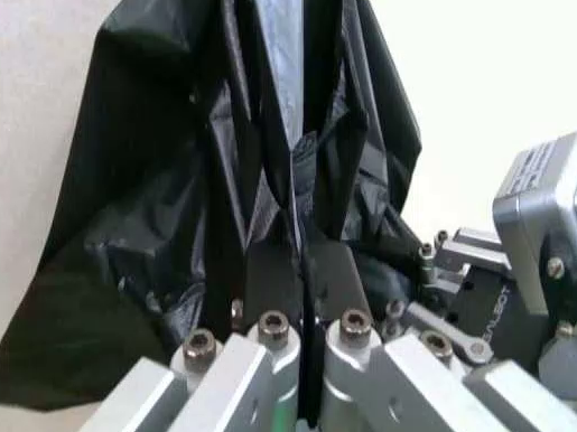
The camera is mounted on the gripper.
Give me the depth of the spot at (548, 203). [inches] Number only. 6
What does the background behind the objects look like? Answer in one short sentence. It is a plain, pale surface that looks very bright on the right side.
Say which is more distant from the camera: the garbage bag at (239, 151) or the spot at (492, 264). spot at (492, 264)
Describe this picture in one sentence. A robot gripper with pale fingers is at a crumpled, shiny black plastic bag, with another metal mechanical device visible on the right.
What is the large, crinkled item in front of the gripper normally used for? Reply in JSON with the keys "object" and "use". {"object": "black plastic bag", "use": "holding trash or other items"}
